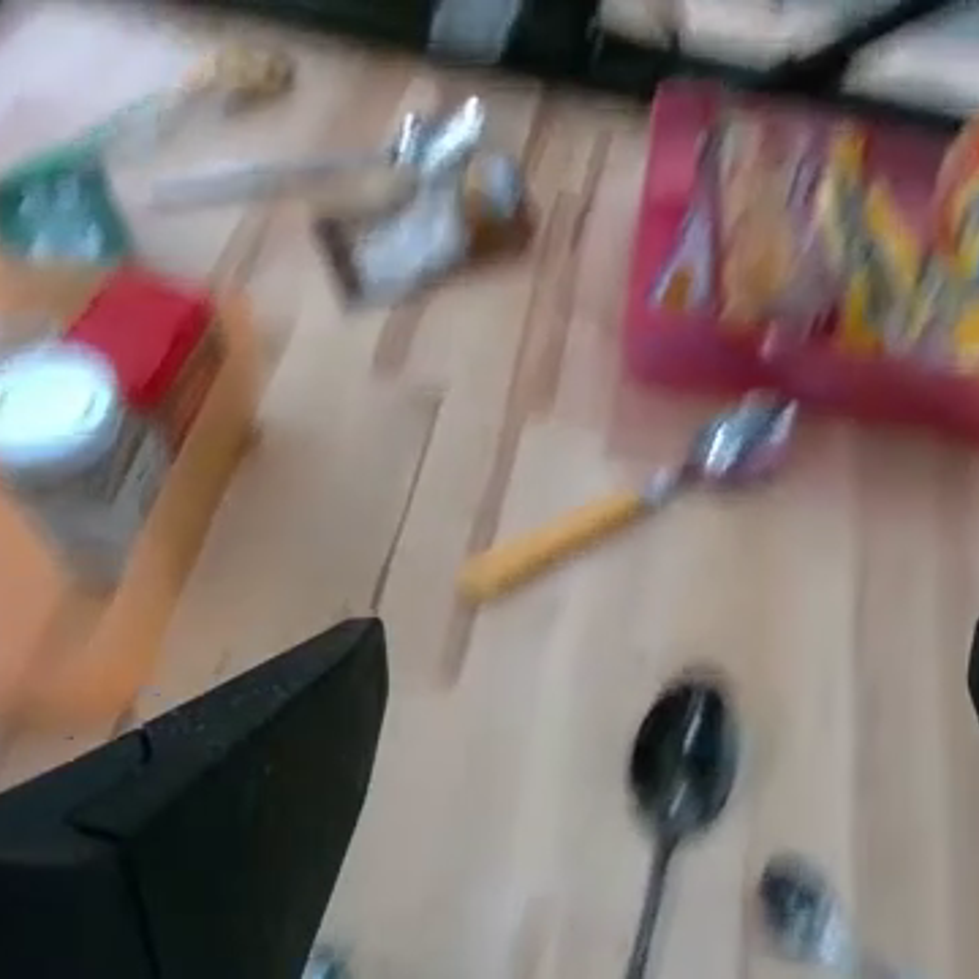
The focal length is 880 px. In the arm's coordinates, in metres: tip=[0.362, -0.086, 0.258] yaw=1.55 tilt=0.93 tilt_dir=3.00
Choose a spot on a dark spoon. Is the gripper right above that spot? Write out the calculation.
Dark spoon: at (689, 743)
Spot straight below the gripper: (519, 930)
Offset right in the image ≈ 0.065 m
Offset up in the image ≈ 0.068 m
Image right, in the arm's axes = (cos(yaw), sin(yaw)) = (cos(1.55), sin(1.55)) = (0.021, 1.000)
Image up, in the arm's axes = (-sin(yaw), cos(yaw)) = (-1.000, 0.021)
Move = offset right * image right + offset up * image up = 0.065 * (0.021, 1.000) + 0.068 * (-1.000, 0.021) = (-0.067, 0.066) m
Target = tip + move = (0.362, -0.086) + (-0.067, 0.066) = (0.295, -0.020) m
Distance to move = sqrt((-0.067)^2 + 0.066^2) = 0.094 m
Lined up (within 0.02 m)? 0.094 >= 0.02, so no
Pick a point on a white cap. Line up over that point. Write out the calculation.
White cap: at (47, 411)
Spot straight below the gripper: (519, 930)
Offset right in the image ≈ -0.178 m
Offset up in the image ≈ 0.144 m
Image right, in the arm's axes = (cos(yaw), sin(yaw)) = (cos(1.55), sin(1.55)) = (0.021, 1.000)
Image up, in the arm's axes = (-sin(yaw), cos(yaw)) = (-1.000, 0.021)
Move = offset right * image right + offset up * image up = -0.178 * (0.021, 1.000) + 0.144 * (-1.000, 0.021) = (-0.148, -0.175) m
Target = tip + move = (0.362, -0.086) + (-0.148, -0.175) = (0.214, -0.261) m
Distance to move = sqrt((-0.148)^2 + (-0.175)^2) = 0.229 m
Lined up before moving (within 0.02 m)? 0.229 >= 0.02, so no
